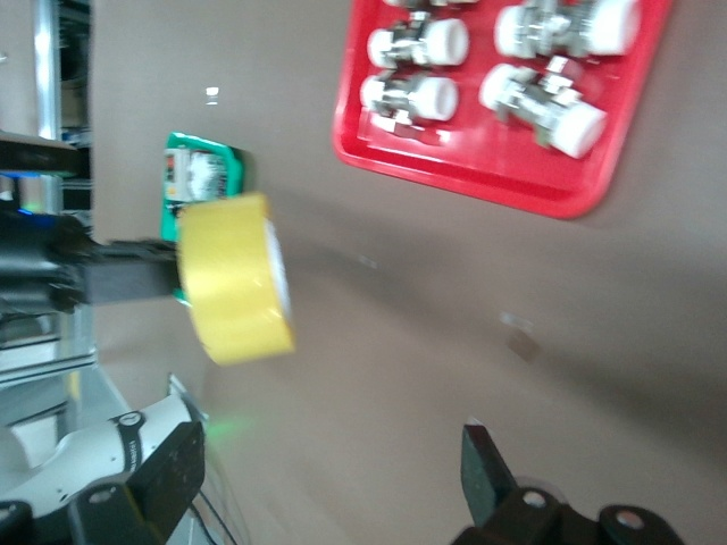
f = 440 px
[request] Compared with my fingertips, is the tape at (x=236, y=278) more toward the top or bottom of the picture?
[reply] top
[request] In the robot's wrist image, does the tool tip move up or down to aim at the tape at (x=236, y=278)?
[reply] up
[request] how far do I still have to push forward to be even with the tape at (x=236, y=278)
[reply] 130 millimeters
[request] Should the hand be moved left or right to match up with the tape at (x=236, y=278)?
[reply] left
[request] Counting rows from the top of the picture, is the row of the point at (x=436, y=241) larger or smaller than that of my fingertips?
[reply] smaller
